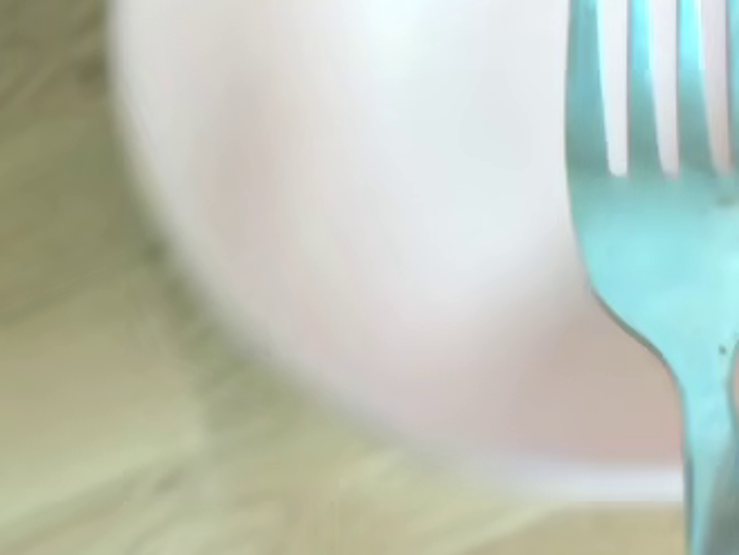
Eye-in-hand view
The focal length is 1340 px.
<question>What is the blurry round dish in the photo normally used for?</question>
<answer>holding food</answer>
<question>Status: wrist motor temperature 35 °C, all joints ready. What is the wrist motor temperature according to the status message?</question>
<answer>The wrist motor temperature is 35 °C.</answer>
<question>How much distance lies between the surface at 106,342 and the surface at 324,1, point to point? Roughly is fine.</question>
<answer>The real-world distance between the surface at 106,342 and the surface at 324,1 is approximately 0.11m.</answer>
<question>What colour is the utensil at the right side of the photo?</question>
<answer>light blue-green</answer>
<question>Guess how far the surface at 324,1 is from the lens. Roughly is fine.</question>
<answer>As far as I can tell, the surface at 324,1 is 0.33m from the camera.</answer>
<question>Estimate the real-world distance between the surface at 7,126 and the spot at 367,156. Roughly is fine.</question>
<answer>The vector from the surface at 7,126 to the spot at 367,156 has a length of 0.12m.</answer>
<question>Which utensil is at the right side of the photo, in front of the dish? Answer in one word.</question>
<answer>Fork</answer>
